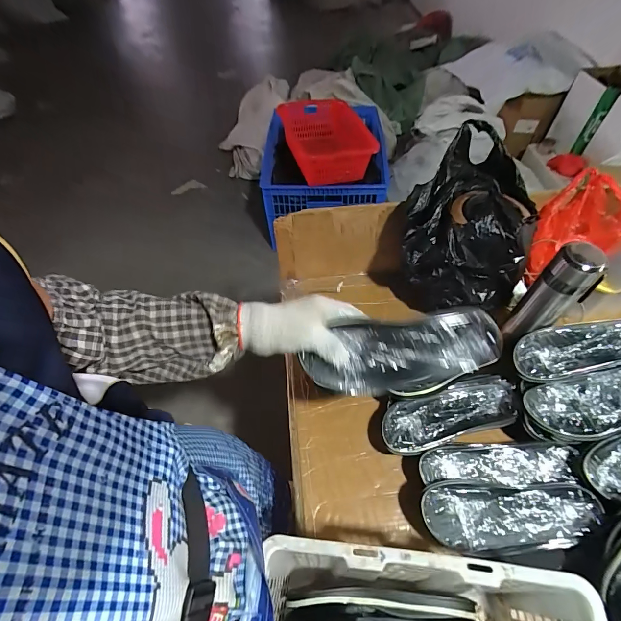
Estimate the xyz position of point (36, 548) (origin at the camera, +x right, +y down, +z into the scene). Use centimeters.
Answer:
(-14.1, 12.3, 17.4)

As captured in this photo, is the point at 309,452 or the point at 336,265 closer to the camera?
the point at 309,452

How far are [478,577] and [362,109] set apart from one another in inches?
103.05

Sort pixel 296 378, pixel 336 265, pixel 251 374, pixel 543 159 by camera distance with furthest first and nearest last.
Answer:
pixel 543 159 > pixel 251 374 > pixel 336 265 > pixel 296 378

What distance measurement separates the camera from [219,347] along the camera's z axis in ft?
1.264

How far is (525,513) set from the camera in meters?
0.455

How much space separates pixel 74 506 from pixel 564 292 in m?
0.668

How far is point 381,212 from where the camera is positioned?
688 millimetres

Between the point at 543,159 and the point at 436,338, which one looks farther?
the point at 543,159

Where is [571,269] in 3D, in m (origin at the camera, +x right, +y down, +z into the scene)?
(0.402, -0.063, 0.522)

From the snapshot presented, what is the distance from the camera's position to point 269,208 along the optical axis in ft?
6.047

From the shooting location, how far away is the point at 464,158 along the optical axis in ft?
2.297

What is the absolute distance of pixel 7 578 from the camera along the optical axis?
158 millimetres

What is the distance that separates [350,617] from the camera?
0.378 metres

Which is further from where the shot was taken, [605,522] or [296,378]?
[296,378]

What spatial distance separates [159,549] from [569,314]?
810 millimetres

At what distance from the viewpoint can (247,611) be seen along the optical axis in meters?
0.317

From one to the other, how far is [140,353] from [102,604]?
0.252 meters

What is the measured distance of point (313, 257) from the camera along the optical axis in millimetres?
763

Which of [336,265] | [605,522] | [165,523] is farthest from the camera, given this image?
[336,265]

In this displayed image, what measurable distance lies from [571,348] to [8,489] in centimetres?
71.8

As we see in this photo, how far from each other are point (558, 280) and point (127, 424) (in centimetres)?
62.5

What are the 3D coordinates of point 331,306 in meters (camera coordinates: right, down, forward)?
(0.026, -0.005, 0.420)
